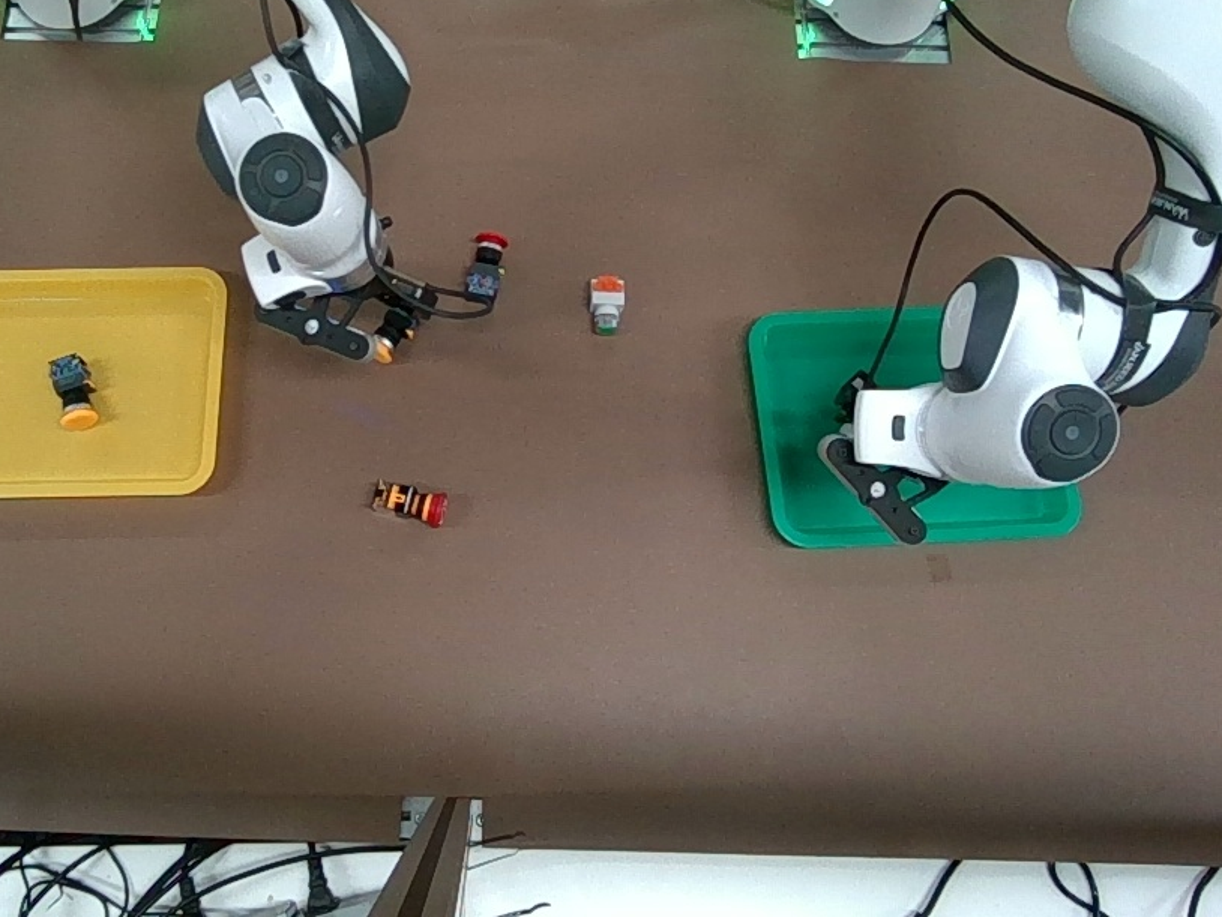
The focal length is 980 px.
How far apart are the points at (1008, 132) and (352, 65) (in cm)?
87.2
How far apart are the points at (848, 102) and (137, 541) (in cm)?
99.0
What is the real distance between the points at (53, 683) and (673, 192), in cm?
87.8
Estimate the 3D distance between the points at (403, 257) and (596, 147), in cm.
27.6
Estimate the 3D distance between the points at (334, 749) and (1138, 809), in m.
0.797
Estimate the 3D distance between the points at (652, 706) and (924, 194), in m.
0.688
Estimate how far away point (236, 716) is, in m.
0.990
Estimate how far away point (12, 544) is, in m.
1.046
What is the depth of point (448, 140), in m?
1.205
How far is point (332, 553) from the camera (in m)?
1.045
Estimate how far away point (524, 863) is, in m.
0.955
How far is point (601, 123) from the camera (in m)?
1.211
